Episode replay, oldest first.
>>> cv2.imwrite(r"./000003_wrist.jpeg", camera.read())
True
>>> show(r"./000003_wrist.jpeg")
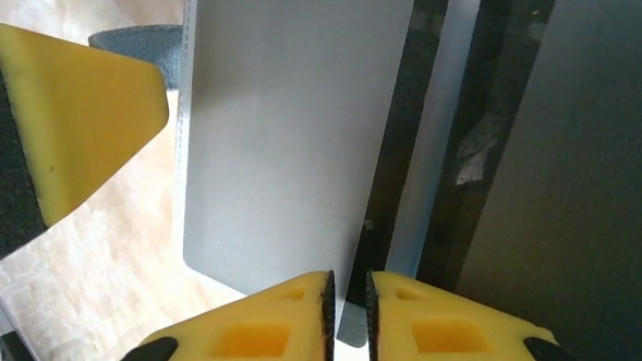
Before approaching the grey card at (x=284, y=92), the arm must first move 0.6 in to the left and 1.5 in up.
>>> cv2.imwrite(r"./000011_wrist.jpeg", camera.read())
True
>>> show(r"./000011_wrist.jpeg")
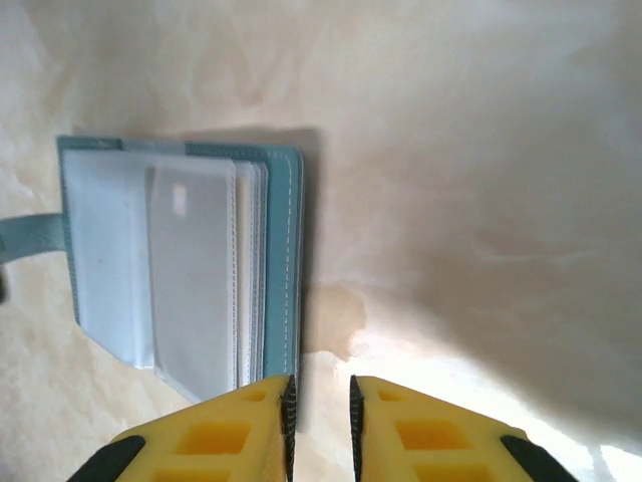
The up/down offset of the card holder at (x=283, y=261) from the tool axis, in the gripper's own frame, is 0.6 in up.
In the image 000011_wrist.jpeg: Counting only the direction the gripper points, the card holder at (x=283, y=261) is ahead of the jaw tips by 1.5 in.
